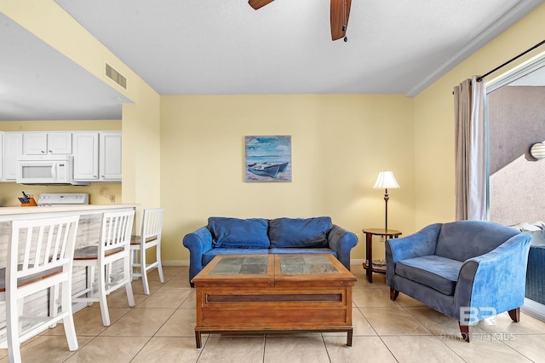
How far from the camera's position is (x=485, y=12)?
260cm

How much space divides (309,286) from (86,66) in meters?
2.95

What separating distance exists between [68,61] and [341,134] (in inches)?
141

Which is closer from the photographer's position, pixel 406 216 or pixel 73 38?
pixel 73 38

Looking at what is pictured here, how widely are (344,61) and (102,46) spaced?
2.72 meters

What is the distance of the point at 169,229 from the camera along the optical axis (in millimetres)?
4602

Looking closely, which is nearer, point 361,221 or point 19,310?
point 19,310

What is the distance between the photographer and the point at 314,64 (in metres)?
3.61

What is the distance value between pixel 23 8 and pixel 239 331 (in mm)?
2874

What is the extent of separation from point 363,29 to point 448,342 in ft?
9.21

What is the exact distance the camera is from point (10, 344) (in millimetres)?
1694

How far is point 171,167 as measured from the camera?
463 cm

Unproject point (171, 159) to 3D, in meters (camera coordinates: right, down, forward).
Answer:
(-1.60, -0.34, 4.64)

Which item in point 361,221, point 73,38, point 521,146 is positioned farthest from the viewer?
point 361,221

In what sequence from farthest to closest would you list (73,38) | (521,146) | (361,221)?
1. (361,221)
2. (521,146)
3. (73,38)

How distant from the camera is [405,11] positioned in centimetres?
259

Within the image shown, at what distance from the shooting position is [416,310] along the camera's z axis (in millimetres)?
2812

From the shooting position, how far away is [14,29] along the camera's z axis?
7.29ft

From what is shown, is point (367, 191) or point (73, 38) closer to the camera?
point (73, 38)

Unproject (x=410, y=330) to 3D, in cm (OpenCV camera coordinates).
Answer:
(114, 123, 241)

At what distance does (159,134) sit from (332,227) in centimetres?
303

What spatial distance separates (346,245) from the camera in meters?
3.48

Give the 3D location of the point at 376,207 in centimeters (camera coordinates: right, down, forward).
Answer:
(163, 41, 457)
